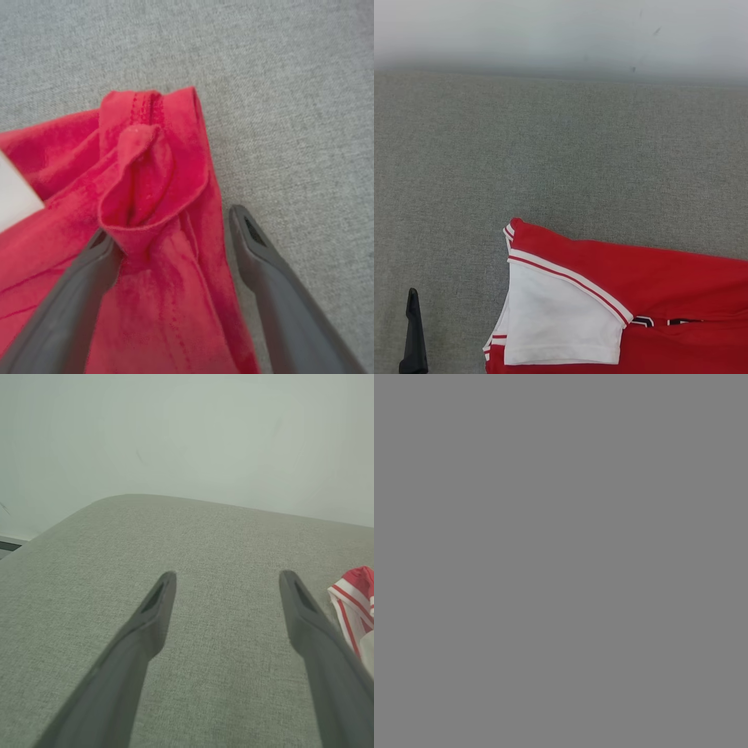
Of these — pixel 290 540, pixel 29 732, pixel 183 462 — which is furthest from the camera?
pixel 183 462

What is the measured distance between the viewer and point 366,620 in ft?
0.673

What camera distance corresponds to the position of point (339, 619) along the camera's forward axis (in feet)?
0.696

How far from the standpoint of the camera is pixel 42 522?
830 mm

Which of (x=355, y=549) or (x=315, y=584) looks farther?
(x=355, y=549)

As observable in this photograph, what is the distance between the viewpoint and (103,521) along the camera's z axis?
0.404 meters

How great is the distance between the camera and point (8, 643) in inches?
8.72

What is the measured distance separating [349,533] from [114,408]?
56.6cm

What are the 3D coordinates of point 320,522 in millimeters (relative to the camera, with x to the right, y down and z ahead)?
(225, -67, 400)

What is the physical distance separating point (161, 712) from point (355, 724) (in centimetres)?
14.8

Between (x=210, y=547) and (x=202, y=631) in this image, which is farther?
(x=210, y=547)

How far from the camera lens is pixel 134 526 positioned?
37.9 cm

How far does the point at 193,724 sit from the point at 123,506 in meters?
0.377

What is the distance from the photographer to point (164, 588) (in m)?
0.097

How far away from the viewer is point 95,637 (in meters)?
0.219

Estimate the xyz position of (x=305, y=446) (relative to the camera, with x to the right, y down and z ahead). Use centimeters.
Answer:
(25.7, -25.1, 52.4)

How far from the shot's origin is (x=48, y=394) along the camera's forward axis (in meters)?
0.628

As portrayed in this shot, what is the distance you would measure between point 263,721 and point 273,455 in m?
0.545

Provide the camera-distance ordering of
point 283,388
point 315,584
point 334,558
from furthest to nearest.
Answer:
1. point 283,388
2. point 334,558
3. point 315,584

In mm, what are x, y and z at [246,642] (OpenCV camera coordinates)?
(49, 68, 203)

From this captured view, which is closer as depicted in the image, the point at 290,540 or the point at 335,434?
the point at 290,540

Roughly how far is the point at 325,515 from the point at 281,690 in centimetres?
53.2

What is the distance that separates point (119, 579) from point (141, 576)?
0.073ft
